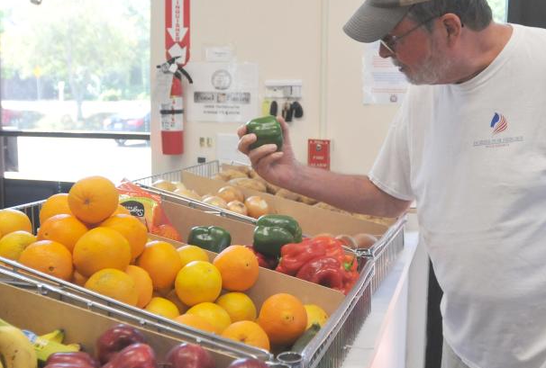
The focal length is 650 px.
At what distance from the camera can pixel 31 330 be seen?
123cm

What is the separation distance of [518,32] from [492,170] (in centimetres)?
33

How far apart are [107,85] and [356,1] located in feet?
4.84

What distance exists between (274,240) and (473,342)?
0.57 m

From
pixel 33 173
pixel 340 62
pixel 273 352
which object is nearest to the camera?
pixel 273 352

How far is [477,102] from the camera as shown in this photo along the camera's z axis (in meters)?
1.47

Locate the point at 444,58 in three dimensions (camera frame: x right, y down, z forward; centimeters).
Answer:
(38, -28, 142)

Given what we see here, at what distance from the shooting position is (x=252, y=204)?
7.52 ft

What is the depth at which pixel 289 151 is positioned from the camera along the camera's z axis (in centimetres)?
182

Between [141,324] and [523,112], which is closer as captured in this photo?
[141,324]

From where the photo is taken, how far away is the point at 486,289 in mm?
1507

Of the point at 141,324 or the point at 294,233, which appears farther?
the point at 294,233

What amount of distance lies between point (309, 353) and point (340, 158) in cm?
186

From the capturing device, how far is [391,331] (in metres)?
2.00

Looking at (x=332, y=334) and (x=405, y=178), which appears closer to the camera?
(x=332, y=334)

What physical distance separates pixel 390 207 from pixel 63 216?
2.96ft

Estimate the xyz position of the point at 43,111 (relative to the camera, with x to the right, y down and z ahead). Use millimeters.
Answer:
(-1267, -404, 3656)

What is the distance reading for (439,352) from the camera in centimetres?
287

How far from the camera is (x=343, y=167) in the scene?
2.85m

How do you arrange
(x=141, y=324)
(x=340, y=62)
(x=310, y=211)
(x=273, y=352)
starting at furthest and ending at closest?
(x=340, y=62) > (x=310, y=211) > (x=273, y=352) > (x=141, y=324)

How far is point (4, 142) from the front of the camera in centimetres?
370

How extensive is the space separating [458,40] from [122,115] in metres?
2.40

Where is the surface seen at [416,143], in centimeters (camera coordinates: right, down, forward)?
(37, -11, 167)
